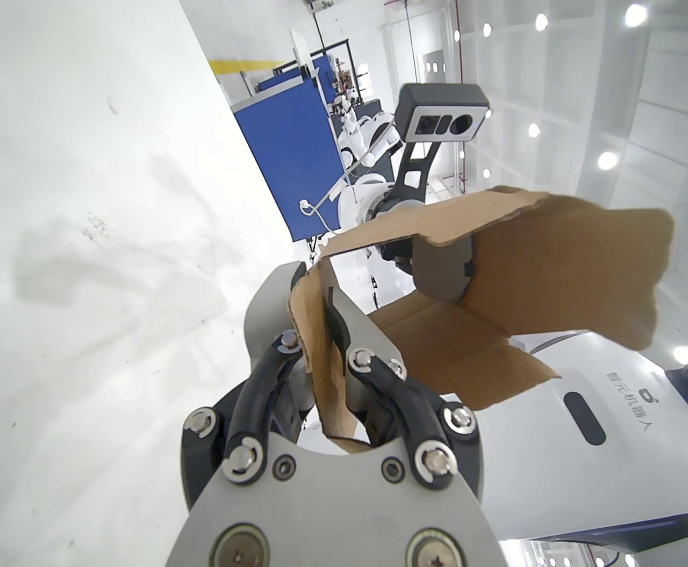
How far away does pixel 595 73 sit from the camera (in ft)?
8.800

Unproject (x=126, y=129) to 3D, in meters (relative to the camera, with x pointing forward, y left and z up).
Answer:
(0.254, 0.220, 0.170)

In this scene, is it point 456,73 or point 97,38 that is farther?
point 456,73

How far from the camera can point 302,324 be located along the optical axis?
0.296 ft

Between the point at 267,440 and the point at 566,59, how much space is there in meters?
5.207

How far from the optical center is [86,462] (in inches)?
6.36

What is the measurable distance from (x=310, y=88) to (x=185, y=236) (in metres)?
0.900

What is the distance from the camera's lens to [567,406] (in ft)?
1.069

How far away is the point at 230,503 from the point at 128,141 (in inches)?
13.58

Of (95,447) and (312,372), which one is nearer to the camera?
(312,372)

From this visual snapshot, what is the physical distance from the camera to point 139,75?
0.280 m

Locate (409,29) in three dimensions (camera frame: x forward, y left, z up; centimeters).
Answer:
(490.9, -151.1, 532.6)

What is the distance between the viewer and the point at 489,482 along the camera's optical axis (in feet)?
1.121

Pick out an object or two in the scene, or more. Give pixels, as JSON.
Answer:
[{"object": "carton", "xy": [538, 267]}]

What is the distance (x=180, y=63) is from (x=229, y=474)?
532 millimetres

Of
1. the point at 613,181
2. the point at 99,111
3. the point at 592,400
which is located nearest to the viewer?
the point at 99,111

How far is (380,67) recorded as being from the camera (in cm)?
534.9

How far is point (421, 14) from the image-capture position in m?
4.735
